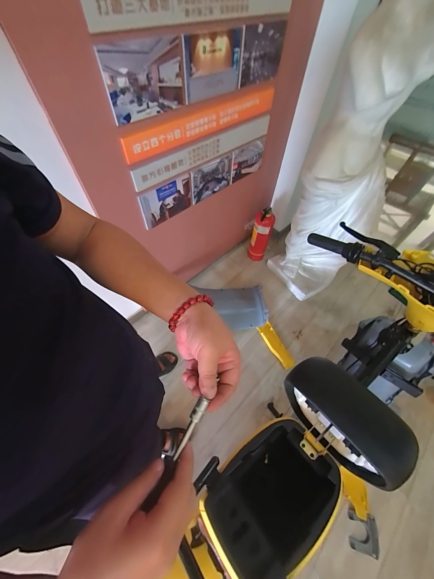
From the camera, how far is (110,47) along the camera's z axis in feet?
1.811

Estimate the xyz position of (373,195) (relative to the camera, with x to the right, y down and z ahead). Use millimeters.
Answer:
(727, -438, 1040)

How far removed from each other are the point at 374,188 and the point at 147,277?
1.160 m

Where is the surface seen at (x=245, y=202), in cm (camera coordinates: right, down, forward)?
(17.9, -54.6, 140.5)

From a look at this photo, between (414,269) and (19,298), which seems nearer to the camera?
(19,298)

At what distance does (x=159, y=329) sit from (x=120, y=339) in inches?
43.69

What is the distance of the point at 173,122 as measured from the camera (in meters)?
0.773

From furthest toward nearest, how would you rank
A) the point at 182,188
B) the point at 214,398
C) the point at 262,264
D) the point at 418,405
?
the point at 262,264
the point at 418,405
the point at 182,188
the point at 214,398

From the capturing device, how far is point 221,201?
1240mm

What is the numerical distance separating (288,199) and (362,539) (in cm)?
173.5

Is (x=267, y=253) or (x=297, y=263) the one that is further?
(x=267, y=253)

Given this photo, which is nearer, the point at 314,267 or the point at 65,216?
the point at 65,216

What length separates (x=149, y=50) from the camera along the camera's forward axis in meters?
0.602

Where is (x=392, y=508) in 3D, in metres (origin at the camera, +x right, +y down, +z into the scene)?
(0.781, 0.976, 0.998)

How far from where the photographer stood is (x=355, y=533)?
3.033 feet

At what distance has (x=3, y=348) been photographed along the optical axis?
0.284m

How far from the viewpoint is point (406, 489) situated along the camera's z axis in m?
1.010

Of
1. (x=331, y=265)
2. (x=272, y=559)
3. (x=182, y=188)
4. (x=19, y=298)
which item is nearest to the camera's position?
(x=19, y=298)

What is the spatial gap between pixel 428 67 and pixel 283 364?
4.327ft

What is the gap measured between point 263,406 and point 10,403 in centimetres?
116.2

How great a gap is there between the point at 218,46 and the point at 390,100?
1.980ft

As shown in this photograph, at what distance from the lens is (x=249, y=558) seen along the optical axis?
1.548 ft

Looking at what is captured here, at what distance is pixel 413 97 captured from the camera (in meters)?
1.059
